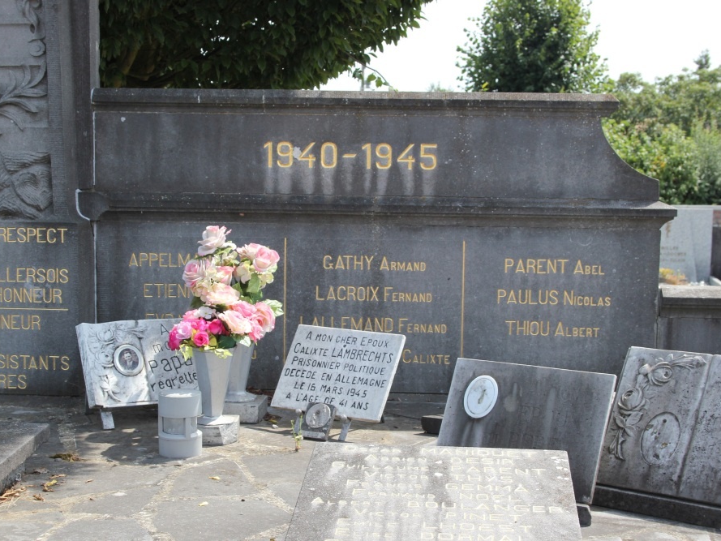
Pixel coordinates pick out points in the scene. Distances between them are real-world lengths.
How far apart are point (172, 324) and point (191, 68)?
430 centimetres

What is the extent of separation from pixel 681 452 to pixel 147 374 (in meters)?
3.66

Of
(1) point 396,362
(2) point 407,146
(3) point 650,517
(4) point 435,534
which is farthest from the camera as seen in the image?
(2) point 407,146

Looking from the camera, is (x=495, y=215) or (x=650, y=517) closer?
(x=650, y=517)

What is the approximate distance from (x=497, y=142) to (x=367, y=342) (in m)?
2.03

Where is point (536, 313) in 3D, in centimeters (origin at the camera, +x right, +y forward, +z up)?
(143, 670, -35)

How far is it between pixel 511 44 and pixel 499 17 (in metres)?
0.99

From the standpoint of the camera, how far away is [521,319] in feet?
22.0

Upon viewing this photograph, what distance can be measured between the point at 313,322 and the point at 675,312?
9.55ft

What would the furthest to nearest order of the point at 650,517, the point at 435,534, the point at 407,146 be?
the point at 407,146, the point at 650,517, the point at 435,534

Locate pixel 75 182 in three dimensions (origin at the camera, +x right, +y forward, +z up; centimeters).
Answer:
(-228, 655, 71)

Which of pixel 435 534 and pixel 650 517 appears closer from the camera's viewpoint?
pixel 435 534

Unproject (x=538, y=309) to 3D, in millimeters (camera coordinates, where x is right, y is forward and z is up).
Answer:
(1455, 6701, -317)

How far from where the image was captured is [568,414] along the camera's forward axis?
4525 millimetres

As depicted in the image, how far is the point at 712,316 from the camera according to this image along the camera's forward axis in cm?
654

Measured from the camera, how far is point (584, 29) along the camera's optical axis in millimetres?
22963

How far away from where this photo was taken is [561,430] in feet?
14.8

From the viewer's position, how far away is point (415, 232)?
22.0ft

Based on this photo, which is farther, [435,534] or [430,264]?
[430,264]

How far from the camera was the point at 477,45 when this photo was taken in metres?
23.8

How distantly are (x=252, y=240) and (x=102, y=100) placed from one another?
162cm

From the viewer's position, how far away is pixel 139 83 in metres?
10.6

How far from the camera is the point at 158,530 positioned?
4012 millimetres
